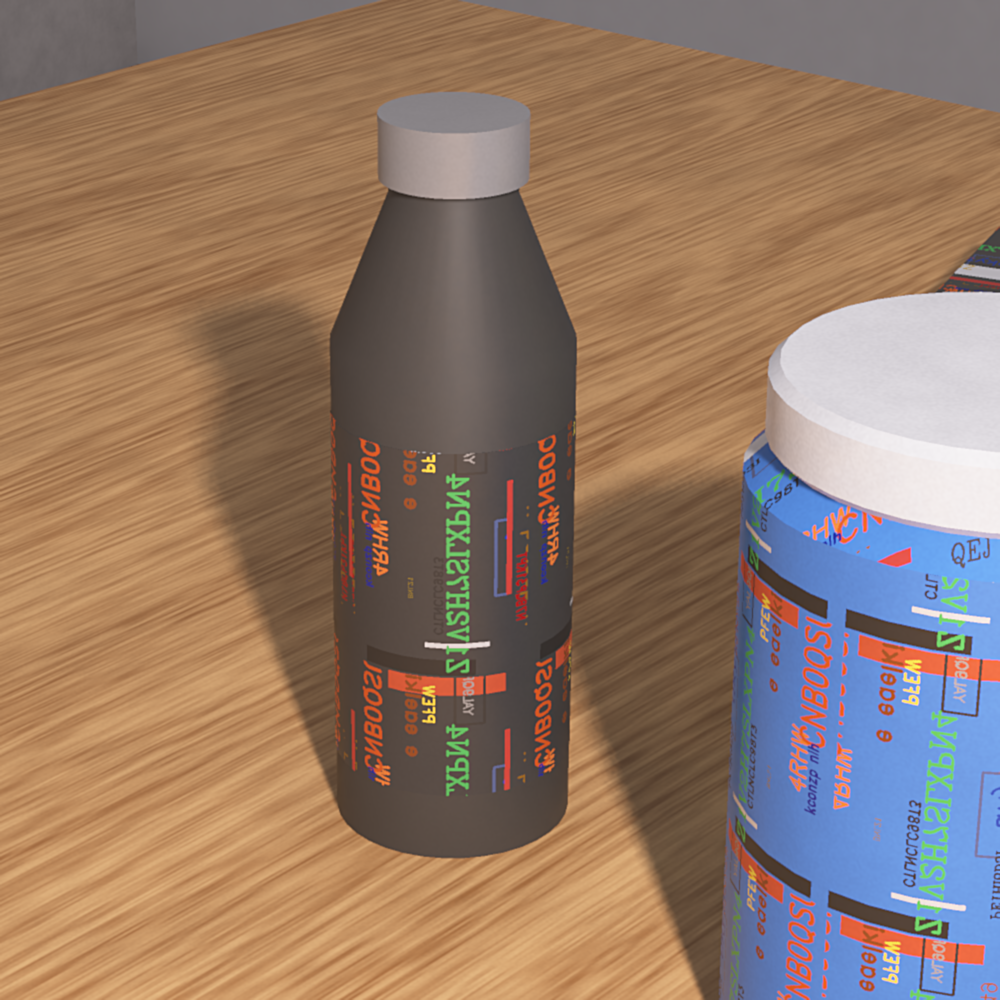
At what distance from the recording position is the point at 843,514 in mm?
467

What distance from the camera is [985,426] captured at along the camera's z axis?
0.460m

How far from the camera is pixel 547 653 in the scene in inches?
23.12

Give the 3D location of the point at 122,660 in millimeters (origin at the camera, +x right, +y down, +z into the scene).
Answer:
(-90, 38, 679)

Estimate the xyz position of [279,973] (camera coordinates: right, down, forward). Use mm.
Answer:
(-43, 92, 555)

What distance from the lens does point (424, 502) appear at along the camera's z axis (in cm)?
56.4

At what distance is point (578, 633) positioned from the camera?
694mm

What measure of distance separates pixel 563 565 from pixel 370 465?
0.047 meters

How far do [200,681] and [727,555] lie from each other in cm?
14.9

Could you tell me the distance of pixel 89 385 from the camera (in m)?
0.845

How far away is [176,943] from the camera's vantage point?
56.5 cm

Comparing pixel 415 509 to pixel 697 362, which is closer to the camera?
pixel 415 509

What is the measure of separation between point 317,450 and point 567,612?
221 mm

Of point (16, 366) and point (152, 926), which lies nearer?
point (152, 926)

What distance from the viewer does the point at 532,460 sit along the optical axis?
0.566 metres

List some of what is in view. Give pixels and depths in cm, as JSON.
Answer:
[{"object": "bottle", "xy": [453, 495], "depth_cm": 56.3}]

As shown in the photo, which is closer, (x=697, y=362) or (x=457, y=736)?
(x=457, y=736)

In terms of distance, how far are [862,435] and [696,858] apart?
162mm
